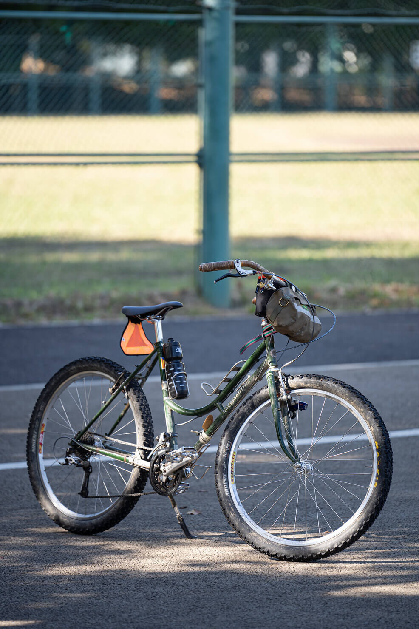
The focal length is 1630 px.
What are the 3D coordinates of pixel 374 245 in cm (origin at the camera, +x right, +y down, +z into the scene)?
(290, -122, 2872)

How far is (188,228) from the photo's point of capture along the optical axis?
34219 mm

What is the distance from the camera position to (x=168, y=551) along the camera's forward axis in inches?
310

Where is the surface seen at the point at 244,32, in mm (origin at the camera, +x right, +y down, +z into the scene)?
(946, -7599, 44094)

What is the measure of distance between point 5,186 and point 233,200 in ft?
20.1

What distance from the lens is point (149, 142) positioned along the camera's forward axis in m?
55.9

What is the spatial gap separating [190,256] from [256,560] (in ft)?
62.1

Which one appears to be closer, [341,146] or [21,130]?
[21,130]

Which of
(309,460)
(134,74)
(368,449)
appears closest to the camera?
(309,460)

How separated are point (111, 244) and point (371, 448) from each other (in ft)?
72.2

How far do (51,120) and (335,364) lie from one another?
20.7 meters

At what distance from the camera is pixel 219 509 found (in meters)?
8.84

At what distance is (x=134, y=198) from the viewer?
4344 centimetres

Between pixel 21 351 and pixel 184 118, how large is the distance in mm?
34000

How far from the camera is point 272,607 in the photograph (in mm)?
6793

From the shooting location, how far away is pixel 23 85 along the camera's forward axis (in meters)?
26.2

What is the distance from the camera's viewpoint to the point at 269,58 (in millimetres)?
42562

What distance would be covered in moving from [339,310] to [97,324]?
3104mm

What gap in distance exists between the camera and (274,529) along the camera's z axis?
8.28m

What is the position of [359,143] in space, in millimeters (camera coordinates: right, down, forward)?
(5215, -5938, 56719)

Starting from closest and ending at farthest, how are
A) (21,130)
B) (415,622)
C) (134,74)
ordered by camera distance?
(415,622), (134,74), (21,130)

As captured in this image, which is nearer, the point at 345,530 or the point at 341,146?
the point at 345,530
